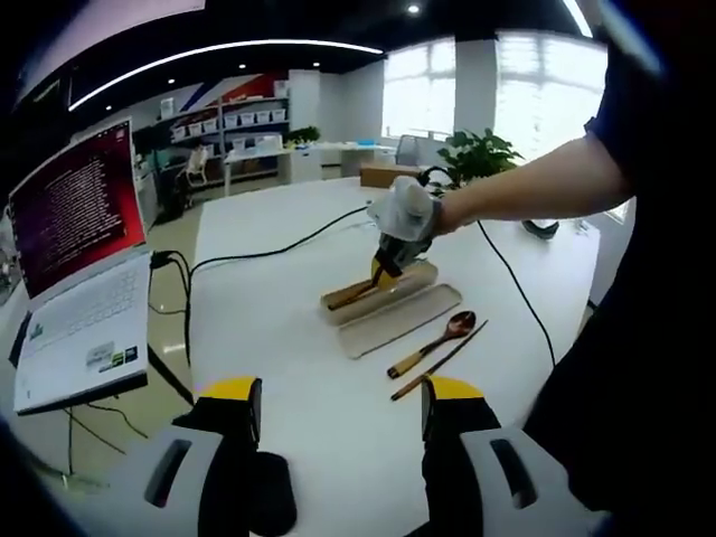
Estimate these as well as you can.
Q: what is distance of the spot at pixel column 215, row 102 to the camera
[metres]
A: 2.973 metres.
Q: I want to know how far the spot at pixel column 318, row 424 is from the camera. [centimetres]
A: 22.1 centimetres.
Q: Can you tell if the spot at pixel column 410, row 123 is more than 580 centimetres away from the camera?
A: No.
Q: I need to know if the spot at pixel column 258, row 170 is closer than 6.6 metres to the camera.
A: Yes.
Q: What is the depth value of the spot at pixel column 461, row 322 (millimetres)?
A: 333 millimetres.
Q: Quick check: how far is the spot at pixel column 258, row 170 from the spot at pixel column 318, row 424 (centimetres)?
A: 432.9 centimetres.
